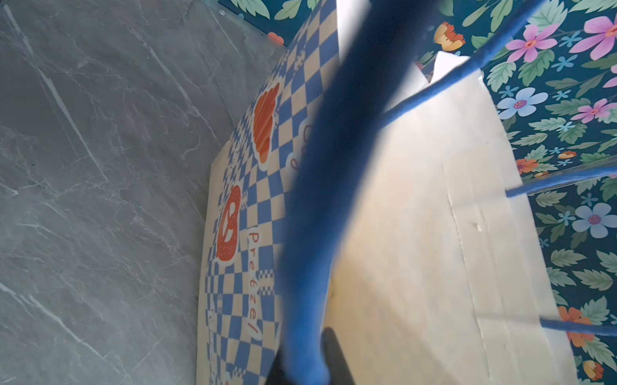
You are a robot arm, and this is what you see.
From the camera, how far is the point at 597,209?
=> Depth: 27.4 inches.
Could you estimate how far the point at 519,34 is from the camera?
=> 17.4 inches or so.
Estimate the true distance between the point at 56,261 and the point at 272,207.
=> I'd say 10.4 inches.
Distance from camera to the point at 518,1 minus distance to the point at 272,207: what is it?
=> 10.5 inches farther.
Where along the depth axis is the point at 56,261, counting from the camera?
=> Approximately 10.2 inches.
I'd like the distance from the camera to the point at 292,119.
=> I'd say 5.1 inches.
Estimate depth: the point at 288,69.
=> That's 6.1 inches.
